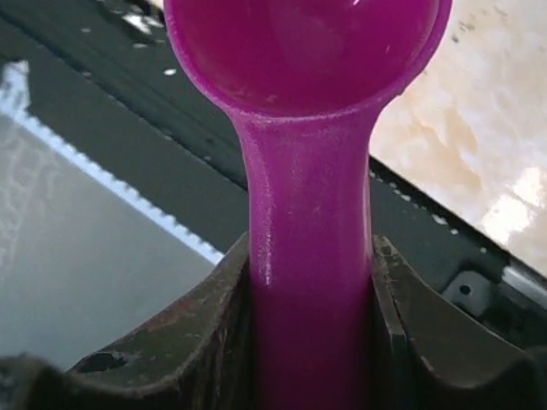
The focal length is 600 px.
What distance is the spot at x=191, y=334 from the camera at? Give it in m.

It's about 0.088 m away.

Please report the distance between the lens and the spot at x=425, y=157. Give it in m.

Somewhere near 0.344 m.

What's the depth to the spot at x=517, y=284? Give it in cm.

35.3 cm from the camera.

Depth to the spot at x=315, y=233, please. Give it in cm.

10.9 cm from the camera.

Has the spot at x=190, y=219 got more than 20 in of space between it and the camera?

No

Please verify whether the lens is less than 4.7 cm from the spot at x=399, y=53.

No

